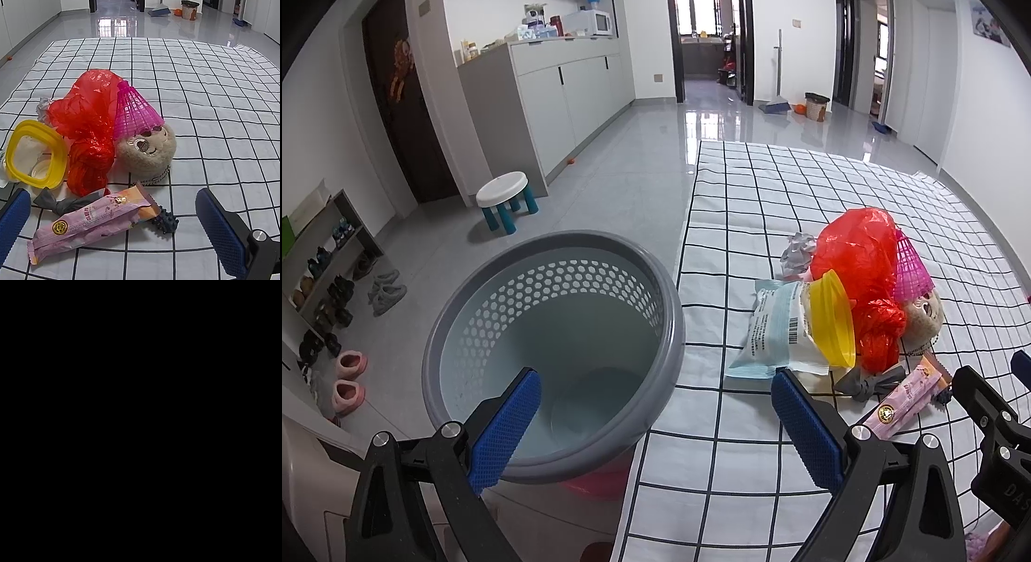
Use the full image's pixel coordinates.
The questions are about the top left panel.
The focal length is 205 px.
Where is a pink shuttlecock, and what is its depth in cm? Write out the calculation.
Position in the image: (134, 115)
Opposite edges: (113, 129), (145, 99)
Span in the image = √((145 − 113)² + (129 − 99)²) = 44 px
Actual span ≈ 5.4 cm
Depth = focal length × actual span ÷ span in the image = 205 × 5.4 ÷ 44 = 25.2 cm
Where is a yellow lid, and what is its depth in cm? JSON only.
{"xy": [37, 153], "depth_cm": 24.6}
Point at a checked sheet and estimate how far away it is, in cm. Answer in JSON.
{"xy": [245, 118], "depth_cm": 30.6}
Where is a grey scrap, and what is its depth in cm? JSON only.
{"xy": [59, 205], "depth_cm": 19.8}
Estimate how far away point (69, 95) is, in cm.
23.7
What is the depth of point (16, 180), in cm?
19.7
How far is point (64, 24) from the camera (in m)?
2.31
